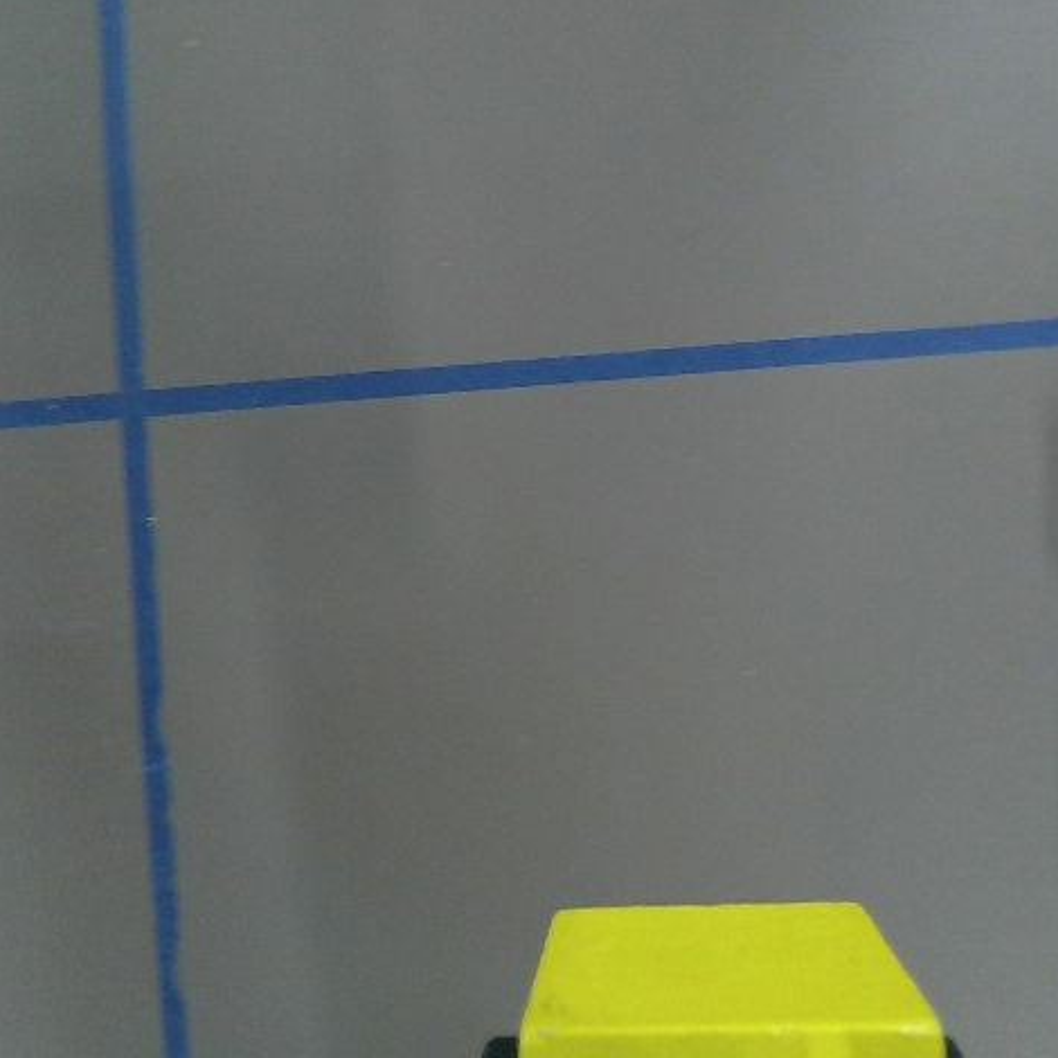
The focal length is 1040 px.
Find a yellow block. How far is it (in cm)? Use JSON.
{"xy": [703, 1007], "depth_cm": 13.5}
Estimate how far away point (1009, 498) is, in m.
0.39
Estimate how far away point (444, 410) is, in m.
0.39
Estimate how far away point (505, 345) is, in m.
0.39
